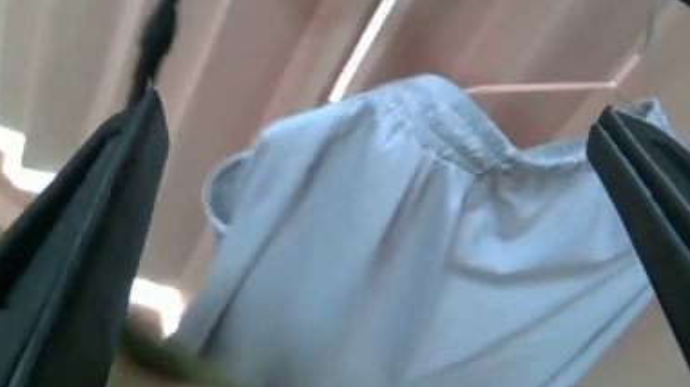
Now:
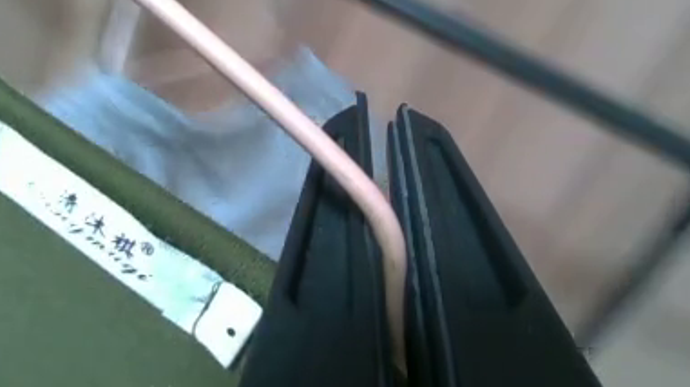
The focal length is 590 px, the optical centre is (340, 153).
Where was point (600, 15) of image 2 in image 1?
out of view
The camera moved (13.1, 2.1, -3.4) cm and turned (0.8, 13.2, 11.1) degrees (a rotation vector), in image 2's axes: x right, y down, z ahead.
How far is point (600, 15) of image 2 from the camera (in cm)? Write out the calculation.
Match in image 1: out of view, so can't triangulate
Estimated depth ≈ 57.8 cm
